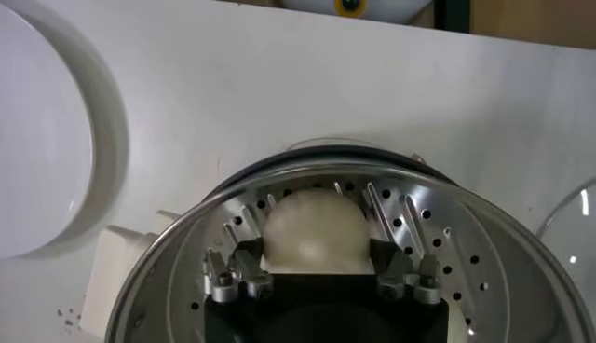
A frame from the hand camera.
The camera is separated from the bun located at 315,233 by 18.6cm.
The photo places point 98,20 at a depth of 35.6cm.
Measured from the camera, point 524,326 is 22.4cm away.
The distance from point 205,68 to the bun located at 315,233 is 26.8cm.
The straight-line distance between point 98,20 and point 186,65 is 11.5cm.
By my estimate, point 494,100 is 35.4cm from the camera.
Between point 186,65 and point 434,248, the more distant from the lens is point 186,65.
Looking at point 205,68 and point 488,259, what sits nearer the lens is point 488,259.
